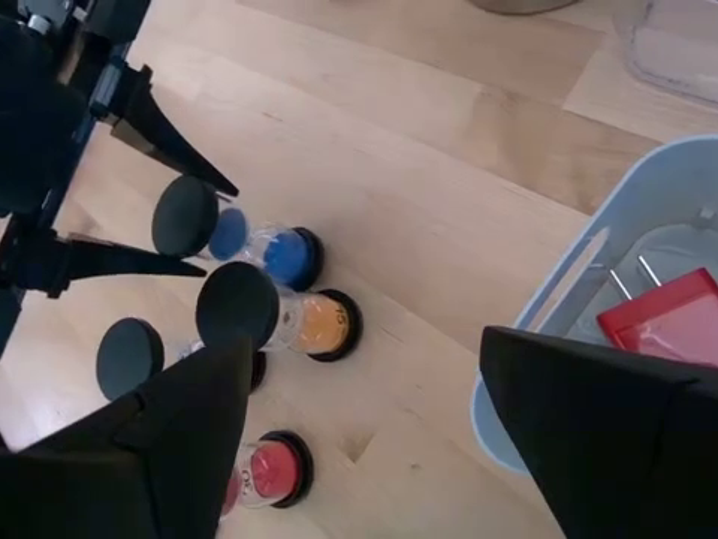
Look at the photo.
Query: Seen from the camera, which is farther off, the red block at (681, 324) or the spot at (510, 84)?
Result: the spot at (510, 84)
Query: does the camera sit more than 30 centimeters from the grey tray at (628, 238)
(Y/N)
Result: N
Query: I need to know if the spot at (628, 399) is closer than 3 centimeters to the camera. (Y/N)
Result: N
